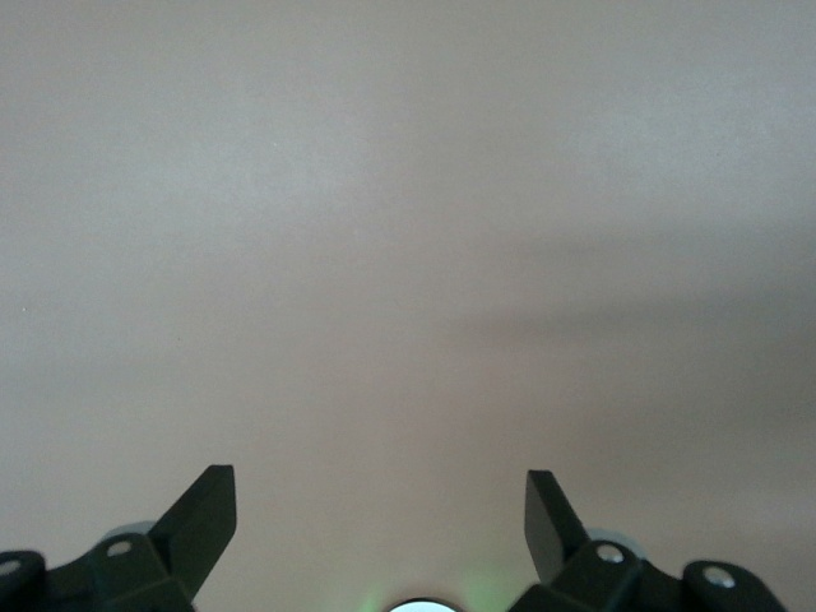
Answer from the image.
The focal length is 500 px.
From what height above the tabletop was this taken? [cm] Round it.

~59 cm

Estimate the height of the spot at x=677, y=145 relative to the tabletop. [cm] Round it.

~0 cm

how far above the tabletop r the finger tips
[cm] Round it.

~45 cm

